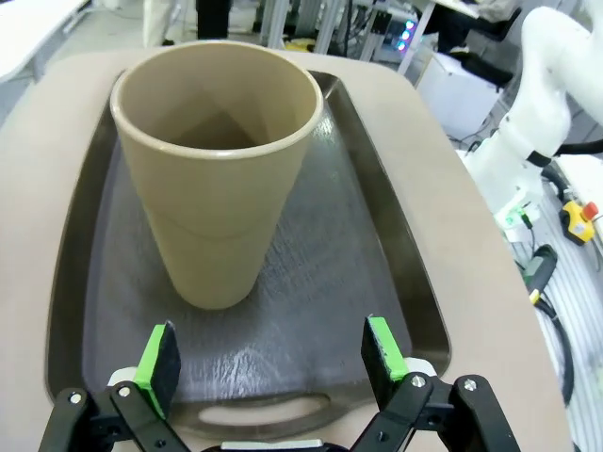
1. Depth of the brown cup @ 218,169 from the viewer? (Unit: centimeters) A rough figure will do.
That's 11 centimeters.
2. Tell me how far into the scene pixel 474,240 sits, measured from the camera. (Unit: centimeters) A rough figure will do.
About 34 centimeters.
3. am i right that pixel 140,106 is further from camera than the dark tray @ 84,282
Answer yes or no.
No.
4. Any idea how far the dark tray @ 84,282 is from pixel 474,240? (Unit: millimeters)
I get 379 millimeters.
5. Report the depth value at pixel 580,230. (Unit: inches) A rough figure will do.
Somewhere near 24 inches.
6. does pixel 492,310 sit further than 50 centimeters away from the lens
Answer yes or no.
No.
